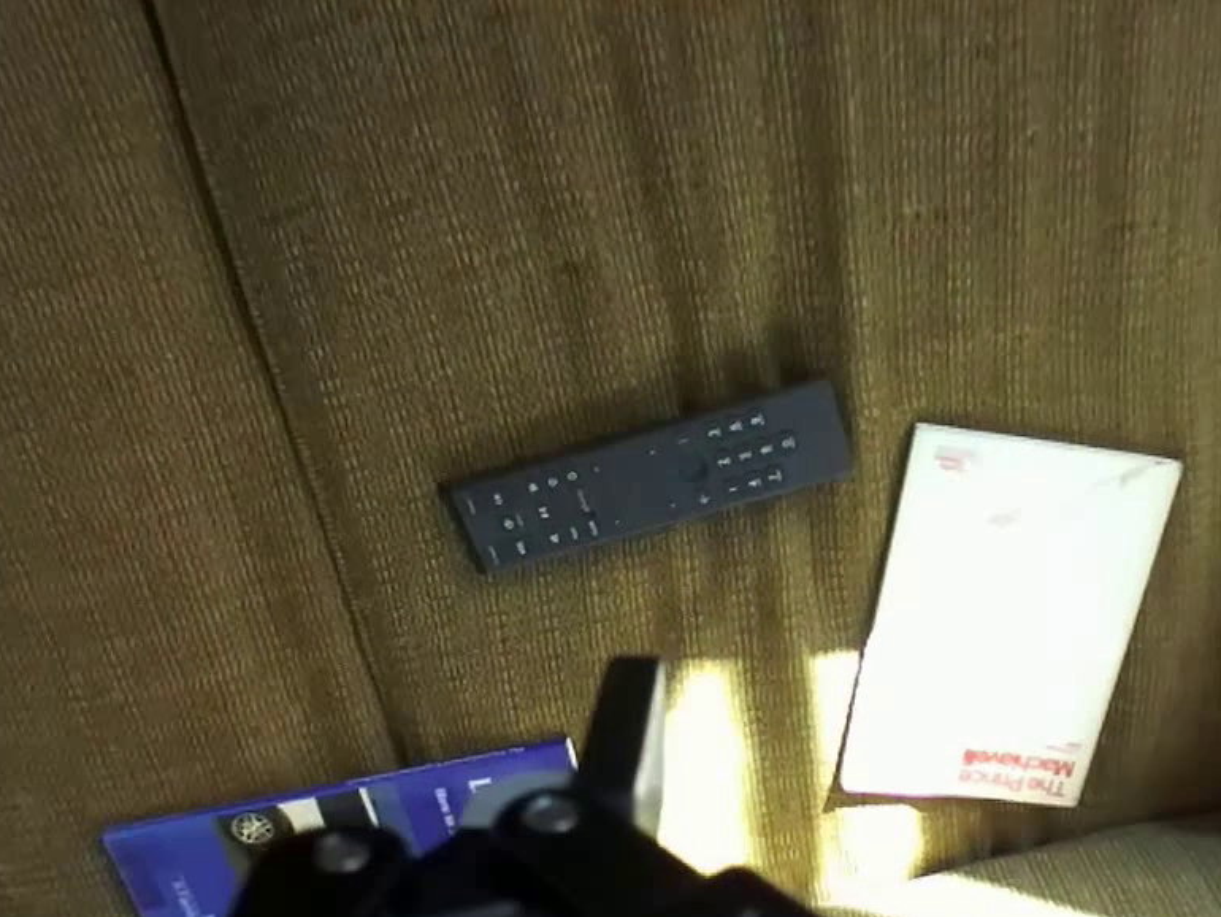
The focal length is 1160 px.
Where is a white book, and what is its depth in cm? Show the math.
Location: (1028, 529)
Edges: (879, 595), (1123, 652)
Apparent size = √((1123 - 879)² + (652 - 595)²) = 251 px
Real size ≈ 12.4 cm
Distance from the camera = focal length × real size / apparent size = 1160 × 12.4 / 251 = 57.3 cm
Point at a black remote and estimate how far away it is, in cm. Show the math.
Location: (760, 449)
Edges: (463, 532), (843, 425)
Apparent size = √((843 - 463)² + (532 - 425)²) = 395 px
Real size ≈ 17.0 cm
Distance from the camera = focal length × real size / apparent size = 1160 × 17.0 / 395 = 49.9 cm
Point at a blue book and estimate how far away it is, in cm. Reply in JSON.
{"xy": [181, 854], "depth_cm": 56.3}
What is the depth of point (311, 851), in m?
0.105
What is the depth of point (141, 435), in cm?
48.5
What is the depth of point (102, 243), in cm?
45.5
